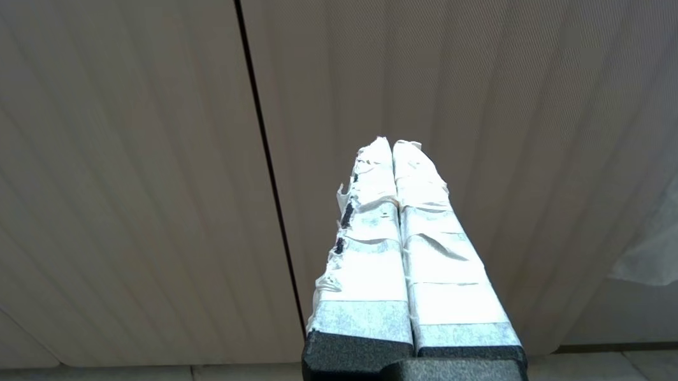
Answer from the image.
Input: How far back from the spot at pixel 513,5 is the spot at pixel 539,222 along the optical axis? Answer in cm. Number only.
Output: 16.5
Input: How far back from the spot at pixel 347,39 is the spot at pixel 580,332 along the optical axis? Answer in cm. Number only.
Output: 35.5
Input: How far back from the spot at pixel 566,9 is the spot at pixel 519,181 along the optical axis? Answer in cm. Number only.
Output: 12.0
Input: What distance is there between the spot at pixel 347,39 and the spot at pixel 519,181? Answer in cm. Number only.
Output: 23.0
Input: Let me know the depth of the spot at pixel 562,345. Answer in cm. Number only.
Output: 70.6
